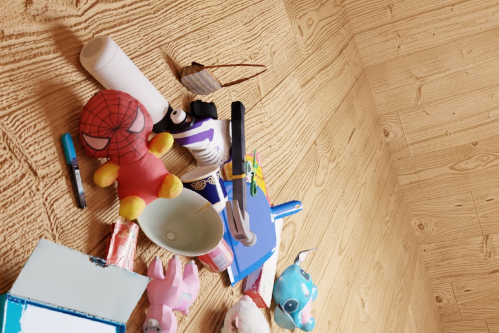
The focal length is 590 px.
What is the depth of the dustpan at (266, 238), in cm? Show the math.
Opposite edges: (231, 181), (232, 285)
True size across the line of sight ≈ 24.0 cm
Apparent size = √((232 − 231)² + (285 − 181)²) = 104 px
Distance from the camera = focal length × true size / apparent size = 590 × 24.0 / 104 = 136.2 cm
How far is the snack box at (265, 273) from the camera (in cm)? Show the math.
Opposite edges: (275, 219), (261, 308)
True size across the line of sight ≈ 22.1 cm
Apparent size = √((275 − 261)² + (308 − 219)²) = 90 px
Distance from the camera = focal length × true size / apparent size = 590 × 22.1 / 90 = 144.9 cm
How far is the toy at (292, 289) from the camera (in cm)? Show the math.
Opposite edges: (304, 250), (304, 331)
True size across the line of sight ≈ 20.8 cm
Apparent size = 331 − 250 = 81 px
Distance from the camera = focal length × true size / apparent size = 590 × 20.8 / 81 = 151.5 cm
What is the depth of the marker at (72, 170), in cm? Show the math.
Opposite edges: (65, 133), (84, 208)
True size across the line of sight ≈ 12.4 cm
Apparent size = √((84 − 65)² + (208 − 133)²) = 77 px
Distance from the camera = focal length × true size / apparent size = 590 × 12.4 / 77 = 95.0 cm
